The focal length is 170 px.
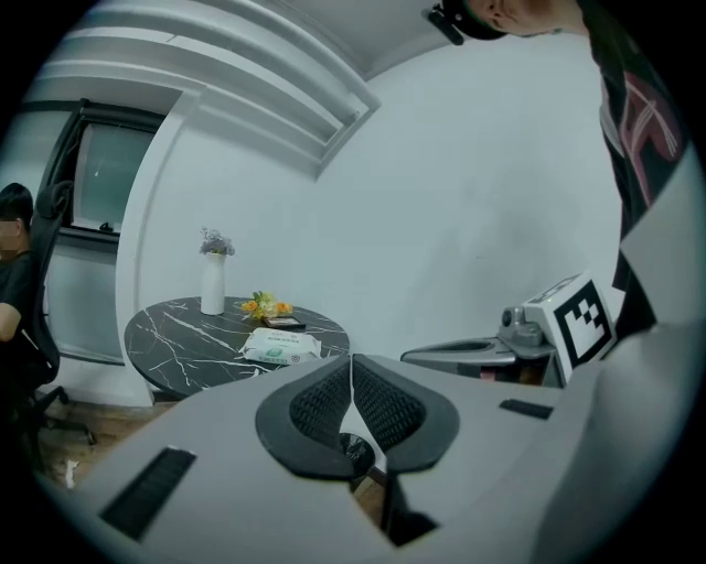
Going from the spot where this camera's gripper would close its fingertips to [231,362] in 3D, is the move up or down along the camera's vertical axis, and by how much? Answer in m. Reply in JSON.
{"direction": "down", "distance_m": 0.141}

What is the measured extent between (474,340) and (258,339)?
1.431 ft

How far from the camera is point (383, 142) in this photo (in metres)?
0.73

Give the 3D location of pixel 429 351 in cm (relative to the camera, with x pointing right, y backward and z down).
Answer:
(6.9, -13.3, 6.6)

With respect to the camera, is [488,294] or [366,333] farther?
[366,333]

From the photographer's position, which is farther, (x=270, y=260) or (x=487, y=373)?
(x=270, y=260)

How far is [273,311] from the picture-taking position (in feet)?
2.05

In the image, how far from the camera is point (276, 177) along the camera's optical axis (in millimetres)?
921

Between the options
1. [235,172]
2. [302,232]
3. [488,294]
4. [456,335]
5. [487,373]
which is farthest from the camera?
[302,232]

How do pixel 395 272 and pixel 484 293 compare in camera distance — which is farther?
pixel 395 272

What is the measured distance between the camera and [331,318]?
830mm

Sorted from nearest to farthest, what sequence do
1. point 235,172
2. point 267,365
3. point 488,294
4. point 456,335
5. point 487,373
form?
point 487,373 → point 267,365 → point 488,294 → point 456,335 → point 235,172

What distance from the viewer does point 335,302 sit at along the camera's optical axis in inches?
32.47

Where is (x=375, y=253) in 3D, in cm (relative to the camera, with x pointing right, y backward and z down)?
(10.2, -69.4, -10.4)

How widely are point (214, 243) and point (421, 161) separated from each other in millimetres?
881

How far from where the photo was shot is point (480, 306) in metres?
0.41

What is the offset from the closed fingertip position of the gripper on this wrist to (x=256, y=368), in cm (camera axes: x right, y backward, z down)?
(-22.2, -20.9, 15.1)

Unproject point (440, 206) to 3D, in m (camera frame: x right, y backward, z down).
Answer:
(0.314, -0.518, -0.254)

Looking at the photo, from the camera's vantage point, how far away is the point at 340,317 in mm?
791

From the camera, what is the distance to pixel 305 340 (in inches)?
16.81

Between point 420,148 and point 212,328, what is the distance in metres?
1.05

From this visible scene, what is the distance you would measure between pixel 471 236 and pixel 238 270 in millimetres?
1105

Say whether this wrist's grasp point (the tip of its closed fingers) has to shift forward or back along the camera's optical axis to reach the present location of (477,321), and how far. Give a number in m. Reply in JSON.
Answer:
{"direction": "forward", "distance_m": 0.297}

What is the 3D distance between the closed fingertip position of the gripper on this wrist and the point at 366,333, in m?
0.59

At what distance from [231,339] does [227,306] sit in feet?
1.14

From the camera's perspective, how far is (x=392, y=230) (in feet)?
2.13

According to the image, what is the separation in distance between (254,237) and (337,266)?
0.54 m
